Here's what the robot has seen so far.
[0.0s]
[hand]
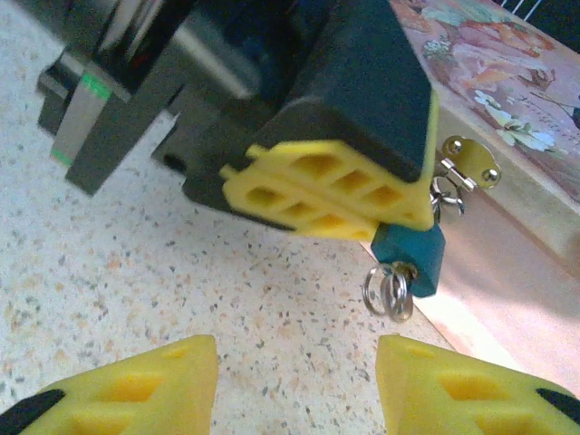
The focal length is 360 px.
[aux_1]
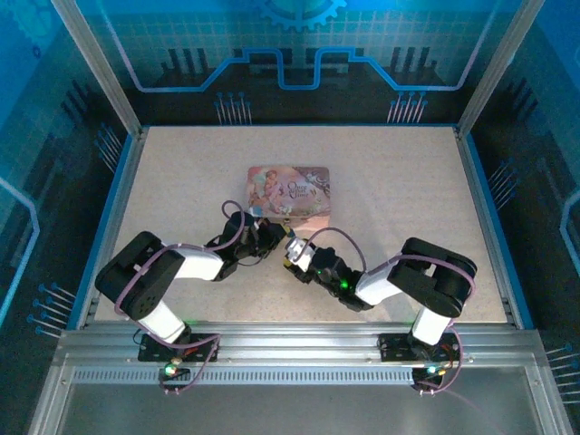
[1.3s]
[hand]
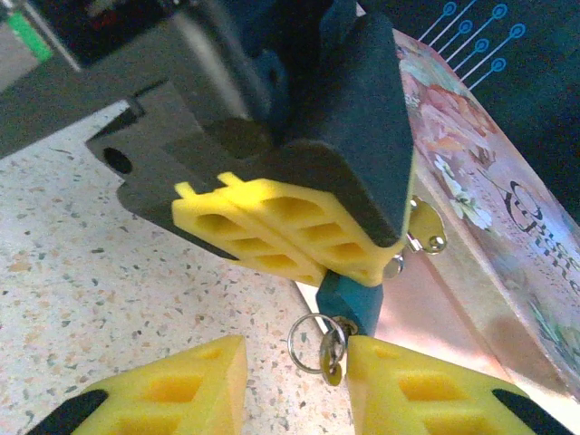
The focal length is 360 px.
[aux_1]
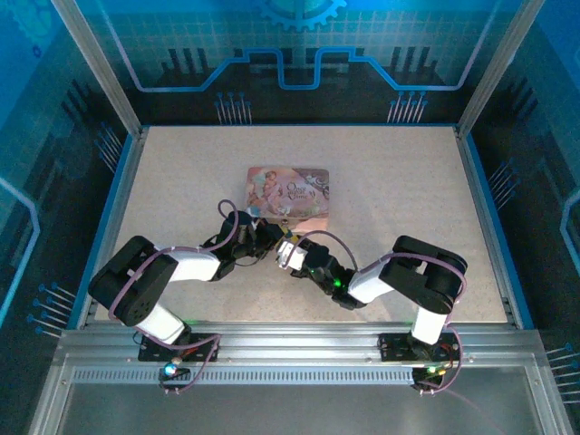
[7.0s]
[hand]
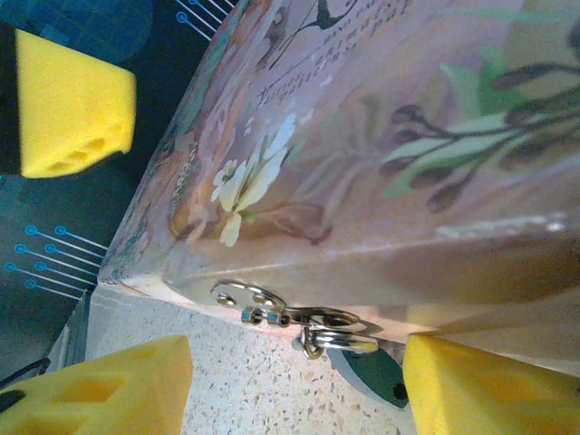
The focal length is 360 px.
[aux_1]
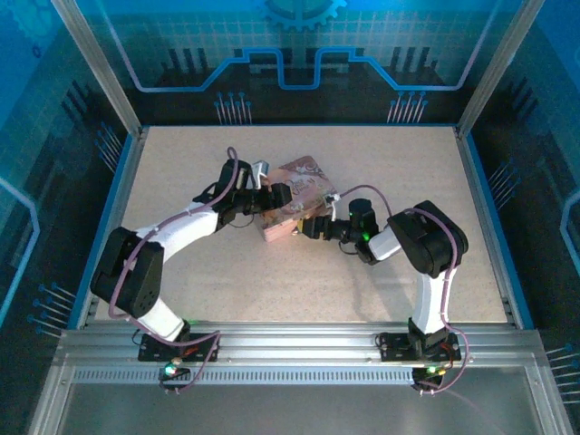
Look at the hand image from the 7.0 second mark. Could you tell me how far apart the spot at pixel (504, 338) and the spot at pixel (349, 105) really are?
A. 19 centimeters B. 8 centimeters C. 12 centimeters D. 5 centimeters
D.
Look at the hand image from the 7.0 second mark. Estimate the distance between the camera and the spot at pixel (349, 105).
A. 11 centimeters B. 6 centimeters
B.
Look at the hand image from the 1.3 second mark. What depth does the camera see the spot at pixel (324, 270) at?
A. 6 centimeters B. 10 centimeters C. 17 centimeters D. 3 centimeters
B.
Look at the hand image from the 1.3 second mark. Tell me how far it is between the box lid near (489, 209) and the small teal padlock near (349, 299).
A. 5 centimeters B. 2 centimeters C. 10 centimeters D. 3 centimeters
C.
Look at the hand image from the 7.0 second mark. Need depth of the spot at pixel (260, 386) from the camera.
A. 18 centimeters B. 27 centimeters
A.
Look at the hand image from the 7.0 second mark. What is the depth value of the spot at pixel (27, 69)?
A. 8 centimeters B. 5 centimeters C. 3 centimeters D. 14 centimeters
D.
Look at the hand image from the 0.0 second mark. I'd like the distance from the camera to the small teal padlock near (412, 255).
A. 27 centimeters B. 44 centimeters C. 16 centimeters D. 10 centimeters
D.
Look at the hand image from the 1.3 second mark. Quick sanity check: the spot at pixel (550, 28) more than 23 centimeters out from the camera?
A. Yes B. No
A.
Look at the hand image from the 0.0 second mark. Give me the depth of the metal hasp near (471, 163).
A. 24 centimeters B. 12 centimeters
B.
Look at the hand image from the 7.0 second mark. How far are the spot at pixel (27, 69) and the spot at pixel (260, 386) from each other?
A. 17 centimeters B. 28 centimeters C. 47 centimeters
A.
